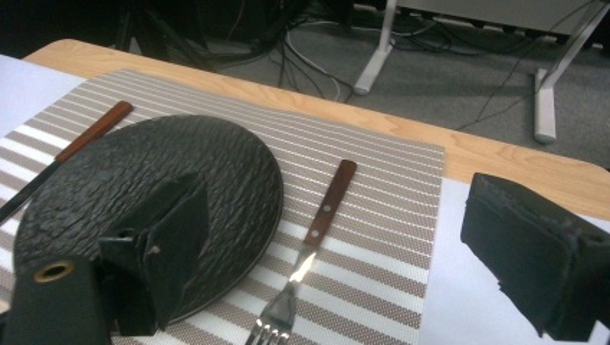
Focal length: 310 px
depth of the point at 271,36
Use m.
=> Approximately 1.614 m.
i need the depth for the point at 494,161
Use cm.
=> Approximately 34.1 cm.
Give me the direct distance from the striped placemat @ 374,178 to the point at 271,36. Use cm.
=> Approximately 151.1 cm.
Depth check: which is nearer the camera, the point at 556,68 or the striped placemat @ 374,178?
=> The striped placemat @ 374,178.
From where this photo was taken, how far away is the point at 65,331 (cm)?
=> Approximately 4.5 cm.
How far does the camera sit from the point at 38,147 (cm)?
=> Approximately 32.9 cm.
